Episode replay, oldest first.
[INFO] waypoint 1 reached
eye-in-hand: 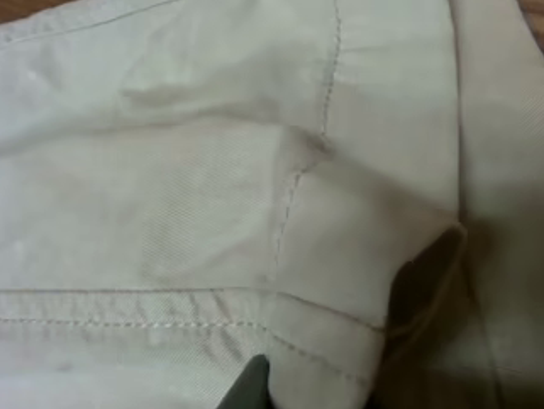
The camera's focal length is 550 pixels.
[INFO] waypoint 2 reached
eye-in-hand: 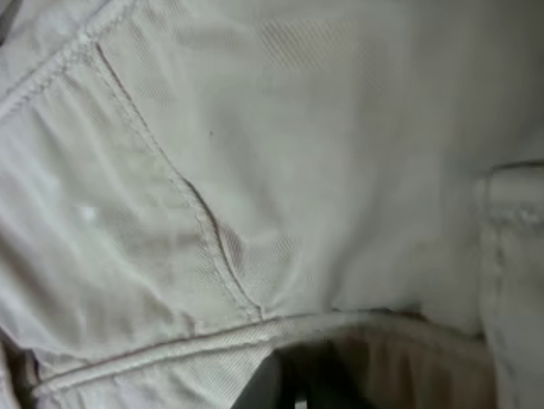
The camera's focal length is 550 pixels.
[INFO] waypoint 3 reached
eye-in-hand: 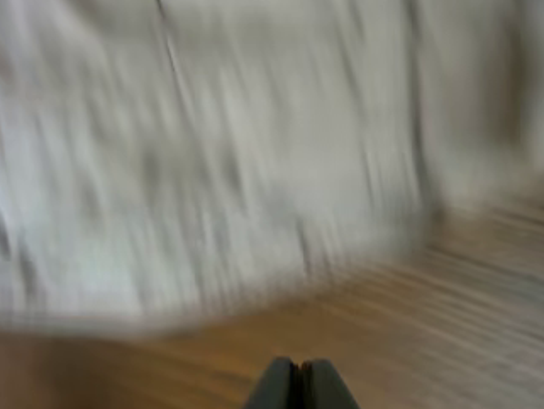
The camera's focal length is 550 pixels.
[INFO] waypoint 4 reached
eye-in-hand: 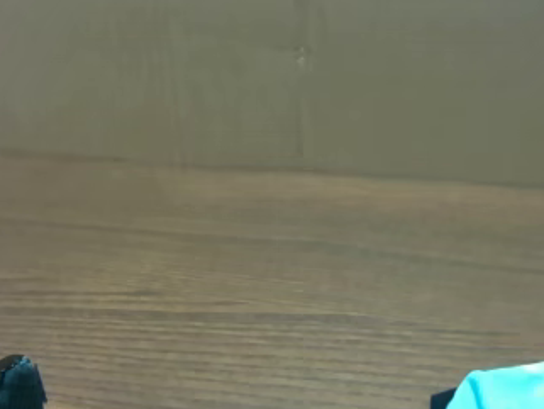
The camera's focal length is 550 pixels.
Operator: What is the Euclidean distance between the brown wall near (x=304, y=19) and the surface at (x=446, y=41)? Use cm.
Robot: Just about 15.1 cm.
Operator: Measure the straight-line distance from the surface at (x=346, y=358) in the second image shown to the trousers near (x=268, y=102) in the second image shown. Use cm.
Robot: Around 4.6 cm, point to point.
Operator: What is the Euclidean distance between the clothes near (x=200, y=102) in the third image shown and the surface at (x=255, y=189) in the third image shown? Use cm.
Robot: Around 4.5 cm, point to point.
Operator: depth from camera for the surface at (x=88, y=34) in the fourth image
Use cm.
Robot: It's roughly 65.1 cm from the lens.
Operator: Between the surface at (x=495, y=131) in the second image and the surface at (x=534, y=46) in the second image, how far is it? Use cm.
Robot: Close to 1.3 cm.
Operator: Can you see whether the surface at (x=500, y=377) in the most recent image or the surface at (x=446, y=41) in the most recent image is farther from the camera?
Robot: I'd go with the surface at (x=446, y=41) in the most recent image.
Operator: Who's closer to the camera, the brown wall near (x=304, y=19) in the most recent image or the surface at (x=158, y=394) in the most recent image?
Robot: The surface at (x=158, y=394) in the most recent image is nearer the lens.
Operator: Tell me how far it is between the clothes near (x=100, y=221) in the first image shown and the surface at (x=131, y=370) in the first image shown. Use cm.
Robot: 4.0 cm or so.
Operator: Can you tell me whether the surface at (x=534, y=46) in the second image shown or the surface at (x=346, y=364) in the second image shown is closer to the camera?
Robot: The surface at (x=534, y=46) in the second image shown is closer.
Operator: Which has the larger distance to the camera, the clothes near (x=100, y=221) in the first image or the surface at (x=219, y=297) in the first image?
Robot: It's the clothes near (x=100, y=221) in the first image.
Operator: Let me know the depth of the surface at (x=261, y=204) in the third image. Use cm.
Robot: Estimated at 23.7 cm.
